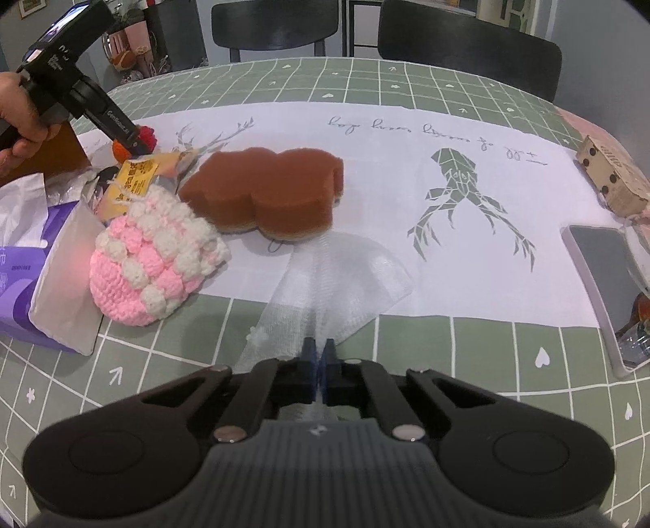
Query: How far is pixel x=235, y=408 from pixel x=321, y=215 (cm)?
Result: Approximately 15.4 centimetres.
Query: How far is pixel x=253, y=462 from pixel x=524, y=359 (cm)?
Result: Approximately 18.3 centimetres.
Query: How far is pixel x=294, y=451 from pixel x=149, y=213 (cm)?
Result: Approximately 18.9 centimetres.
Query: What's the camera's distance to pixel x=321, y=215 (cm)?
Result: About 20.0 centimetres from the camera.
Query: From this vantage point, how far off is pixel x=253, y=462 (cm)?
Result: It's about 4.7 centimetres away.
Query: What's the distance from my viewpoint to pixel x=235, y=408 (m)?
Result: 0.064 metres from the camera.
